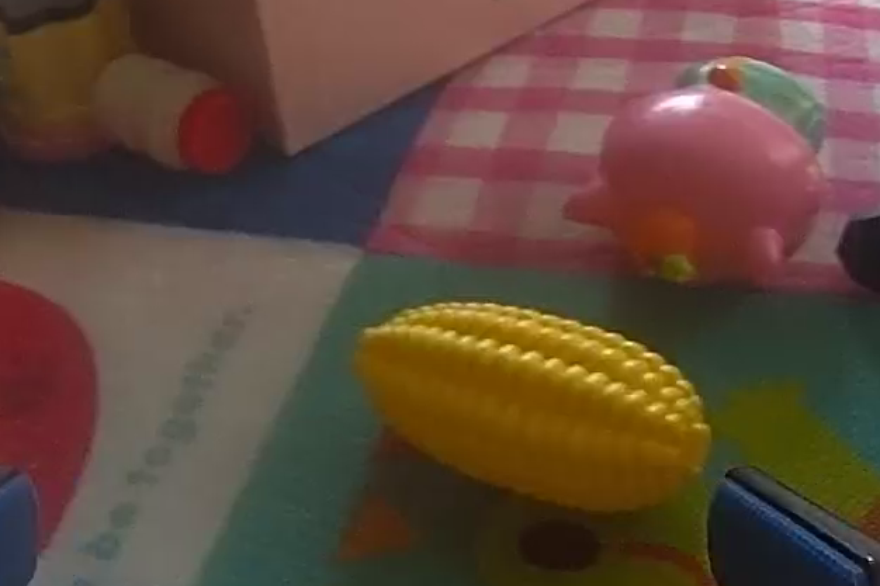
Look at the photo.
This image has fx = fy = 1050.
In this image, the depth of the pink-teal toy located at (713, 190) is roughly 0.199 m.
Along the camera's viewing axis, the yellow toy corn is 0.166 m out.
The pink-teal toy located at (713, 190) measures 0.046 m across.
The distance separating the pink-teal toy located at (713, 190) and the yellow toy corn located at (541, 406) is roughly 0.063 m.
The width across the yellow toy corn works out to 0.030 m.
